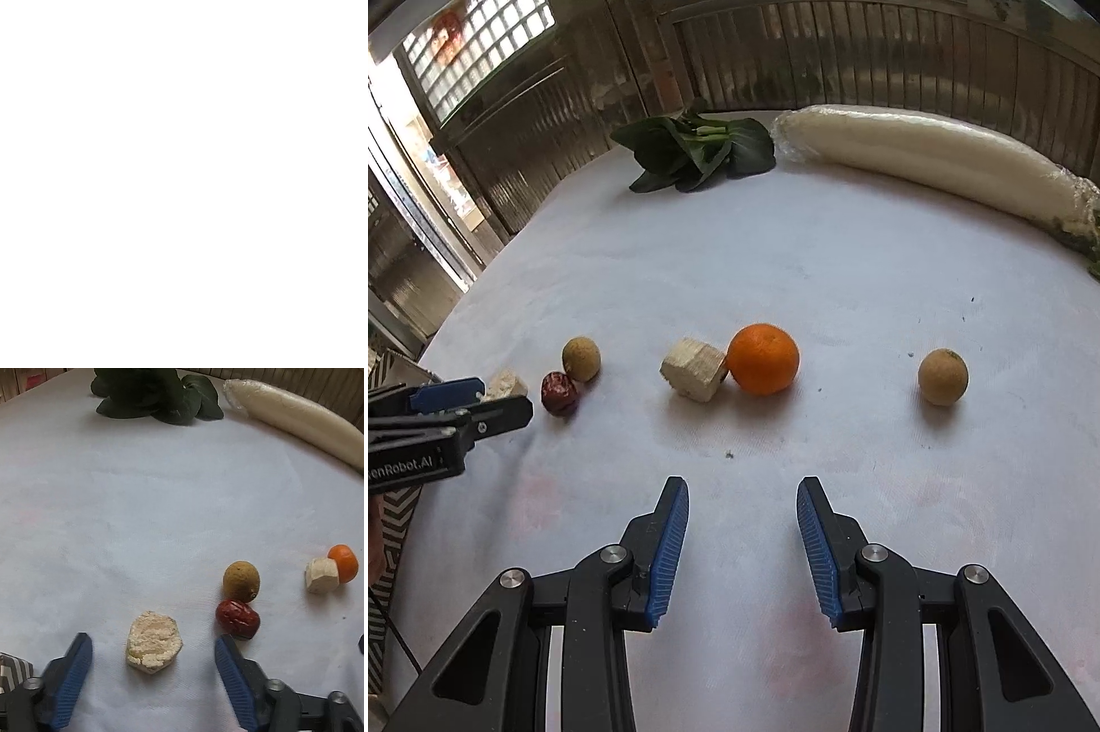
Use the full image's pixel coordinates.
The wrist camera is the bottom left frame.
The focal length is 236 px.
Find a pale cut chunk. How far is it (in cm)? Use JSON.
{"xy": [153, 644], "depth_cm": 11.4}
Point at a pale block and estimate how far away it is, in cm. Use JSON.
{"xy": [322, 574], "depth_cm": 13.1}
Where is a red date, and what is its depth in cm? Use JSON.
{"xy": [237, 617], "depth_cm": 12.1}
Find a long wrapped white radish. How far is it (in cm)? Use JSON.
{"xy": [304, 423], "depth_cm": 21.8}
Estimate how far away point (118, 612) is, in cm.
13.4
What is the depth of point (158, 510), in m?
0.167
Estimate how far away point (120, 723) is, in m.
0.109
